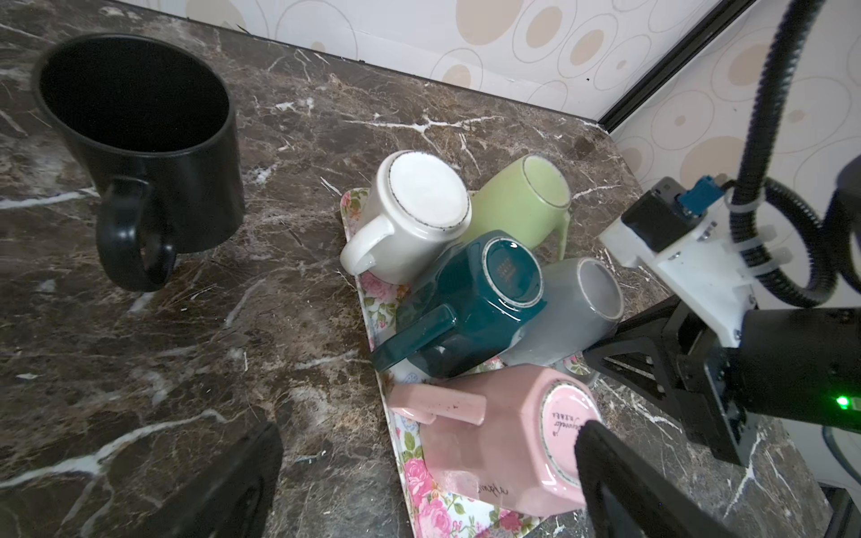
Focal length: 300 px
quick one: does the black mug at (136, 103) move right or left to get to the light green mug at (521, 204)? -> right
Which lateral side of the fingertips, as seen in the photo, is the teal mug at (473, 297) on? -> right
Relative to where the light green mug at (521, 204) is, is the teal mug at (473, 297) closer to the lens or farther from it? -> closer
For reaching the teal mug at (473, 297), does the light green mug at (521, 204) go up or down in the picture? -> down
